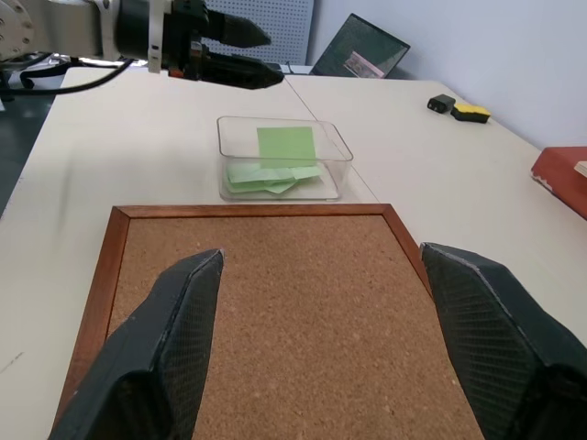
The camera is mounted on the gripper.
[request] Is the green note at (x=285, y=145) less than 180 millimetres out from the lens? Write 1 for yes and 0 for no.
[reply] 0
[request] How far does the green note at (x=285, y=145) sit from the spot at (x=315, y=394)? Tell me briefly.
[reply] The Euclidean distance from the spot at (x=315, y=394) to the green note at (x=285, y=145) measures 285 millimetres.
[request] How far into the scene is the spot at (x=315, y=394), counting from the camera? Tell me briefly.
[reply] From the lens, the spot at (x=315, y=394) is about 233 millimetres away.
